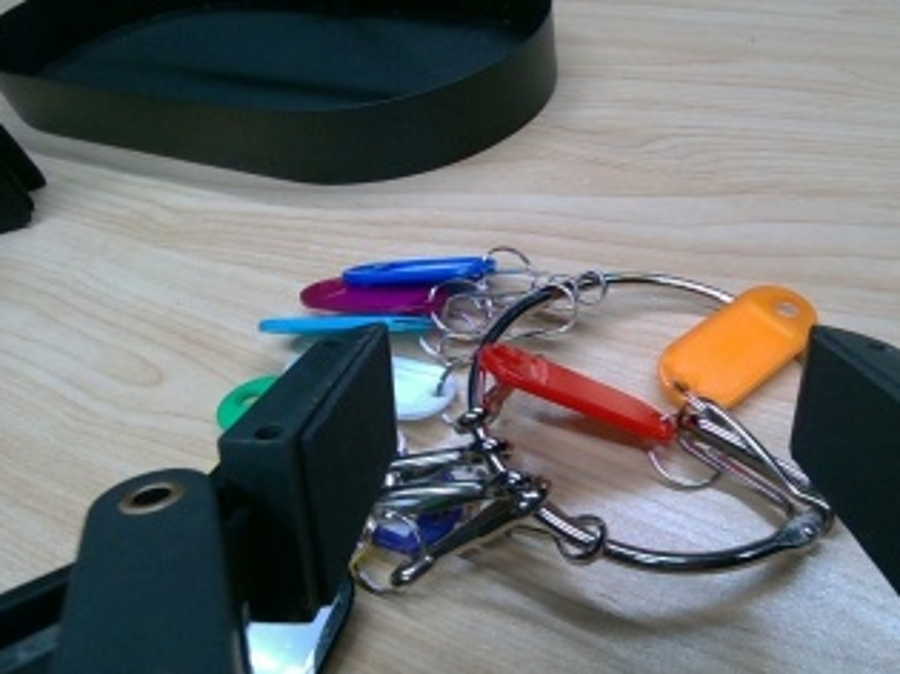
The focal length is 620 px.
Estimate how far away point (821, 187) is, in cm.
20.7
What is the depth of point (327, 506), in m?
0.072
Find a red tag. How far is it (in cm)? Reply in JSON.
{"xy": [570, 389], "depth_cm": 13.5}
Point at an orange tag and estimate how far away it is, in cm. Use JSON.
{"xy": [732, 344], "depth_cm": 15.4}
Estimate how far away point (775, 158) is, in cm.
22.0
